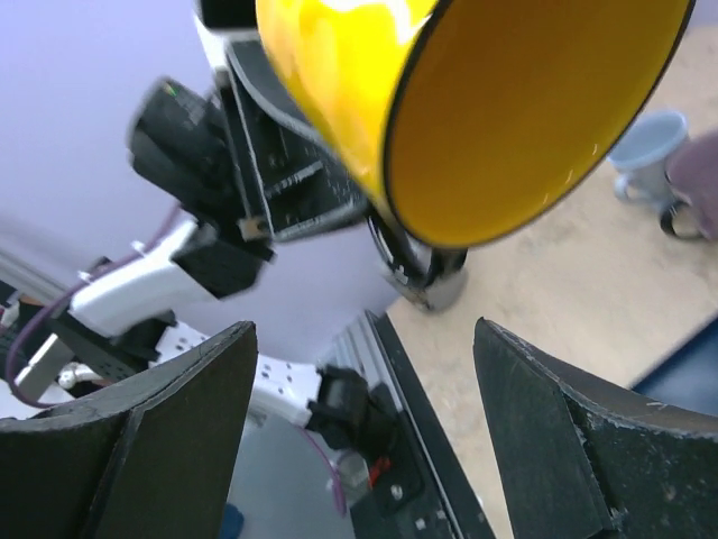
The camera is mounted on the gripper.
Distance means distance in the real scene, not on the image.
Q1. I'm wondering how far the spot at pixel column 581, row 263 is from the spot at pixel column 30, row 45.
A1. 77.7 cm

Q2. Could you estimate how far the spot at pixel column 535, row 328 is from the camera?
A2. 56.9 cm

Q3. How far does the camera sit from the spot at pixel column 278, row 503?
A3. 70.5 cm

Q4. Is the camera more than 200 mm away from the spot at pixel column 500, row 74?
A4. no

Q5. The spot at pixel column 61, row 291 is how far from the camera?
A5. 70.5 cm

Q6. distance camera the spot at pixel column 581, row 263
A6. 58.0 cm

